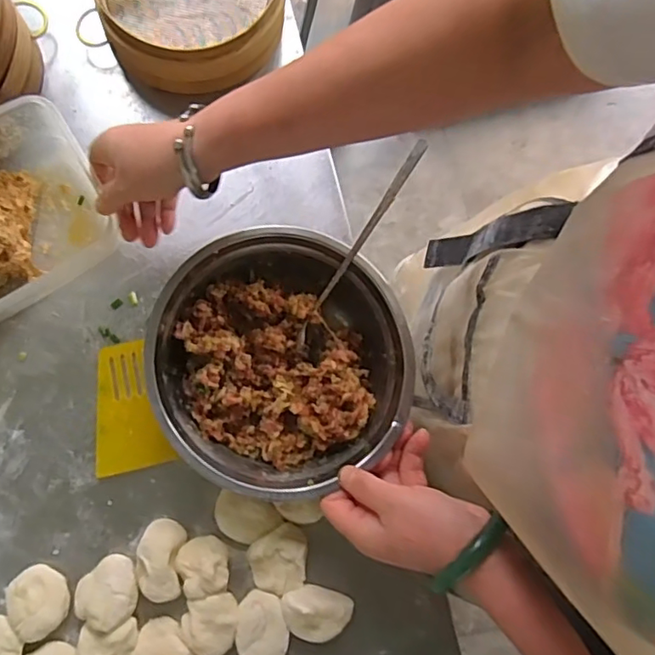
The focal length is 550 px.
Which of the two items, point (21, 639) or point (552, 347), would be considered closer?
point (552, 347)

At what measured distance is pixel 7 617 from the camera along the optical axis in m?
0.423

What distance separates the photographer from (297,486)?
0.422 m

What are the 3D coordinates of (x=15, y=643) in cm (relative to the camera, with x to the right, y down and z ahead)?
(-24.0, 23.9, 41.8)

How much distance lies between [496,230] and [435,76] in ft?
0.624

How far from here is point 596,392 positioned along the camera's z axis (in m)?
0.262

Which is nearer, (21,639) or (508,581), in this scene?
(508,581)

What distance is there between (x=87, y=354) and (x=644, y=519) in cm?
39.8

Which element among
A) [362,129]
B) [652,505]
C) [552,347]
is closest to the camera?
[652,505]

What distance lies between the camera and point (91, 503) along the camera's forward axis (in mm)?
448

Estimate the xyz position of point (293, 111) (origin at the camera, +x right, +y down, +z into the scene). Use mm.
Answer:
(-22, -131, 322)

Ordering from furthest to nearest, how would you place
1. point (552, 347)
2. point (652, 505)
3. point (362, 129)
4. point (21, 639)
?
point (21, 639)
point (362, 129)
point (552, 347)
point (652, 505)

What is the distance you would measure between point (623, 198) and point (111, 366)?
383 mm

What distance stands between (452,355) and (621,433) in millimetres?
214

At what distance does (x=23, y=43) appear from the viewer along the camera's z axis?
0.448 meters

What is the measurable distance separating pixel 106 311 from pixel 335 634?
31.3 cm

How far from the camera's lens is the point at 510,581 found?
1.191 feet

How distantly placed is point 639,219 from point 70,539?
17.54 inches

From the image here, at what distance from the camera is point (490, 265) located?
44.3cm

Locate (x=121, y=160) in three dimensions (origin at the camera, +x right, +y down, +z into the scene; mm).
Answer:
(-140, -113, 347)

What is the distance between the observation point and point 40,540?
43.9 centimetres

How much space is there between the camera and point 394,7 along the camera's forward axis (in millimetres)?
302

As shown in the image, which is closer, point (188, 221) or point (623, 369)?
point (623, 369)
